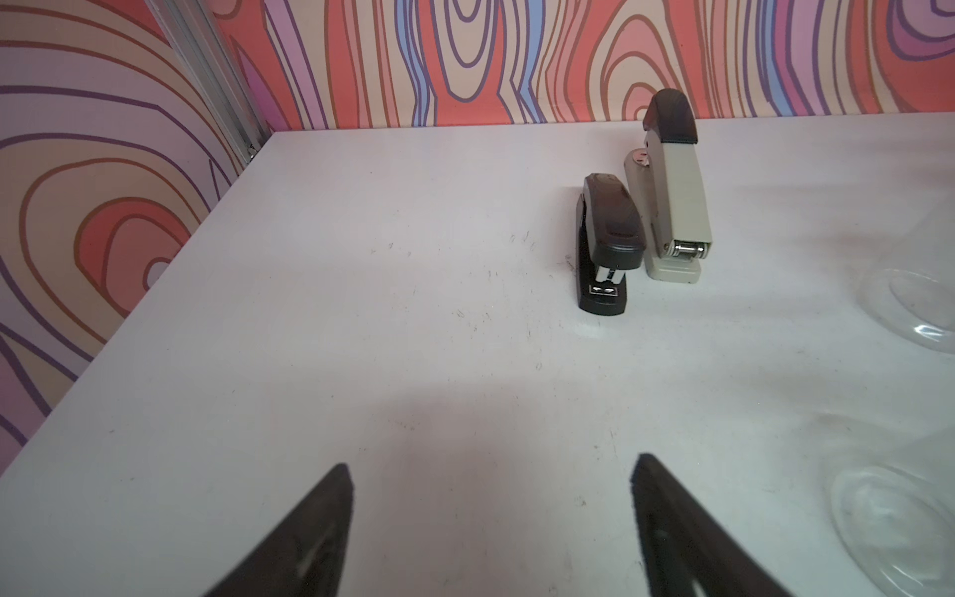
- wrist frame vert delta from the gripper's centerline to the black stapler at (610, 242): up by 2.8 centimetres
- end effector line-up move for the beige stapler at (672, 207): right by 12.5 centimetres; up by 3.7 centimetres
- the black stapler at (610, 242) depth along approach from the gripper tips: 11.4 centimetres
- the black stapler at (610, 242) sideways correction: right by 7.2 centimetres
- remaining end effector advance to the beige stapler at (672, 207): 15.4 centimetres
